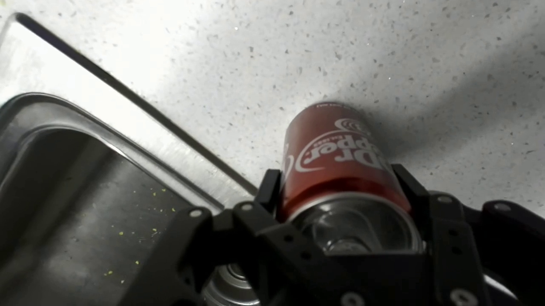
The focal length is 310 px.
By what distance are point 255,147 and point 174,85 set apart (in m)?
0.068

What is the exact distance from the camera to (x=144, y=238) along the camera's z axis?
15.88 inches

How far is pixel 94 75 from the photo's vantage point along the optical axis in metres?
0.203

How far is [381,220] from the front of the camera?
12.1 centimetres

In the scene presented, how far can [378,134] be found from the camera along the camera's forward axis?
207 mm

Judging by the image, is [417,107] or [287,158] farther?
[417,107]

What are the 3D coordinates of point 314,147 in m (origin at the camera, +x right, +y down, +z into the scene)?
(0.018, -0.003, 0.148)

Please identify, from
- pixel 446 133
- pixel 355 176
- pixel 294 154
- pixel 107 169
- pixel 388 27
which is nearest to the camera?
pixel 355 176

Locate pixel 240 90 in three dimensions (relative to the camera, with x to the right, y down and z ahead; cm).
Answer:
(-2.2, -4.1, 20.2)

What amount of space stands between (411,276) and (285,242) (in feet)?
0.119

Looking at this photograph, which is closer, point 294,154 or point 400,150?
point 294,154

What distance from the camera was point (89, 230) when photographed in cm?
39.8

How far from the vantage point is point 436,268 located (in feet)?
0.260

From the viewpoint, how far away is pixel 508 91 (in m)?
0.186

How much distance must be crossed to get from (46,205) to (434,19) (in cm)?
42.3

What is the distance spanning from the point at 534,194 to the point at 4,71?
0.361 metres

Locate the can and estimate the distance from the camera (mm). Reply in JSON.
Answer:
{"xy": [337, 149], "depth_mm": 140}

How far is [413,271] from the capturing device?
0.295ft
